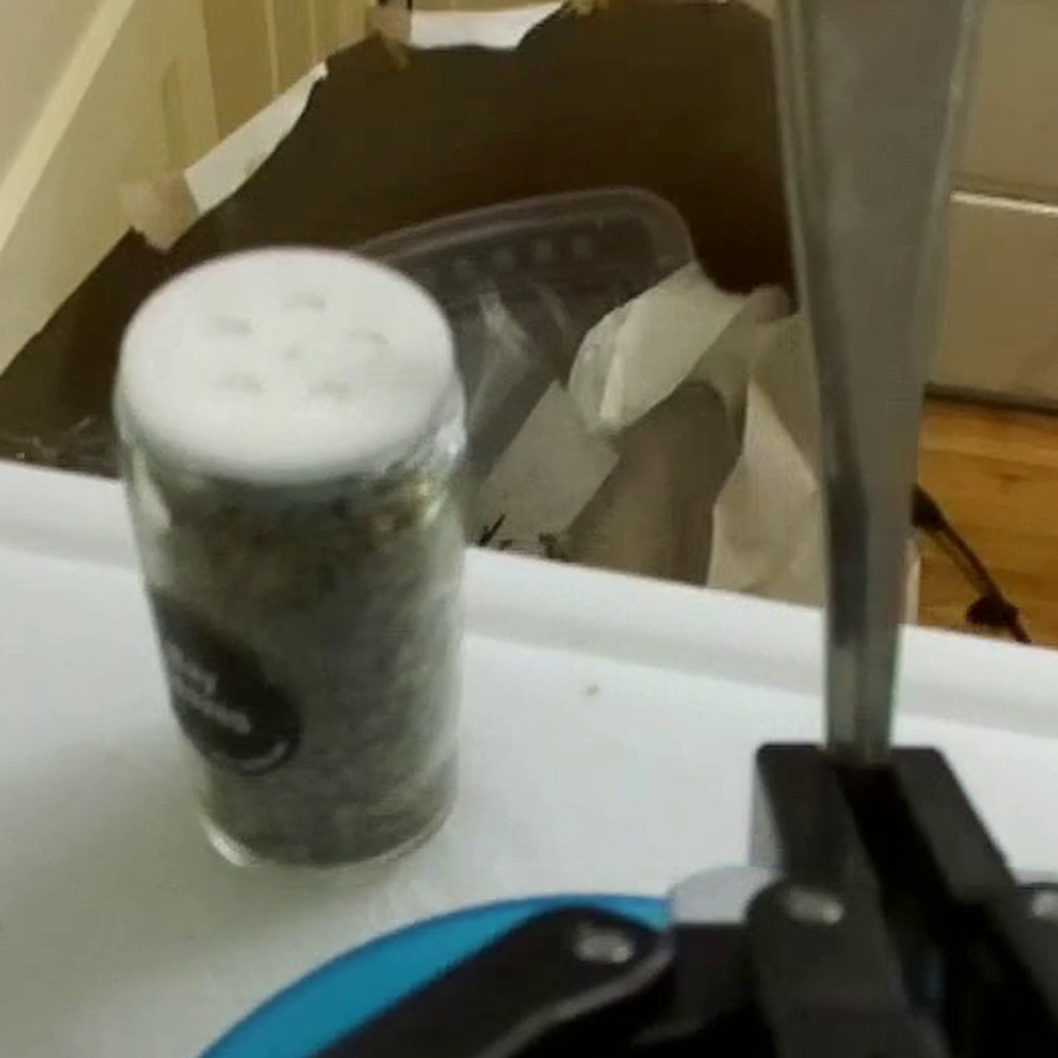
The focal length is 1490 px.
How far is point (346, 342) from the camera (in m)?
0.178
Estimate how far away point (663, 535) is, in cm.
50.9
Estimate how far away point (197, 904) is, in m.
0.232
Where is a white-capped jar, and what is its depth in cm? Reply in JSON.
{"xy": [285, 350], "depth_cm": 17.6}
